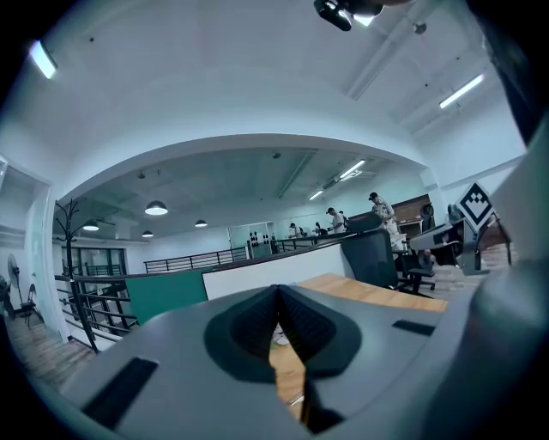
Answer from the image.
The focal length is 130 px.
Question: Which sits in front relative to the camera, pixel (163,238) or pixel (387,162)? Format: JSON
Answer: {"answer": "pixel (387,162)"}

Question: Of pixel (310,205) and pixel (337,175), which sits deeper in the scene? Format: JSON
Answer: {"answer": "pixel (310,205)"}

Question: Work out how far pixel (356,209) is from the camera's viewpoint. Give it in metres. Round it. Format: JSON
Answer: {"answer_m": 4.9}

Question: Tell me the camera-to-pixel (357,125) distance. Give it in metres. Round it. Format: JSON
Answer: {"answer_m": 1.5}

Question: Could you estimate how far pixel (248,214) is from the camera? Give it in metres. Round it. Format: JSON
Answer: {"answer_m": 5.5}

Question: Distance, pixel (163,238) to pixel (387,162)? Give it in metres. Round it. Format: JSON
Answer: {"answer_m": 9.1}

